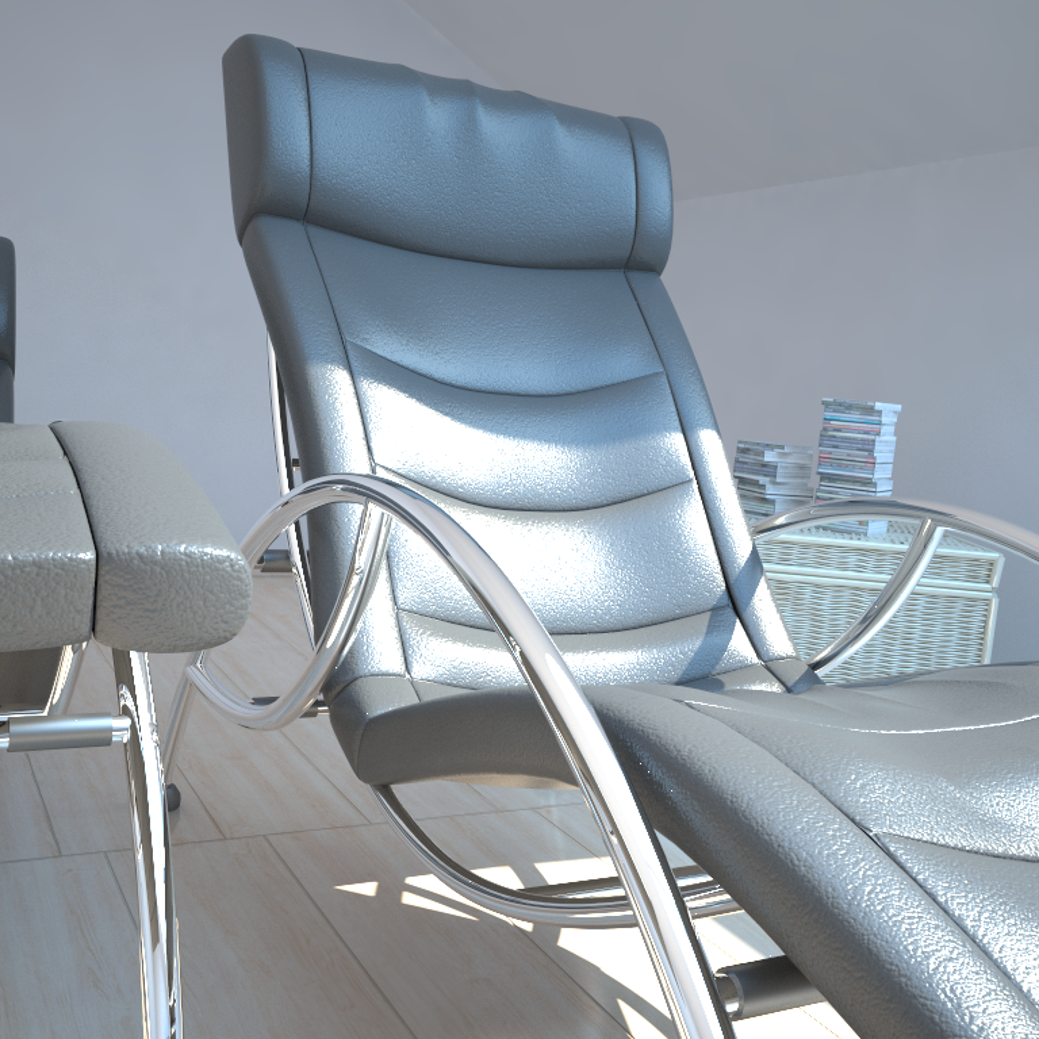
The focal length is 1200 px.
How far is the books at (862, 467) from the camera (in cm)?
270.7
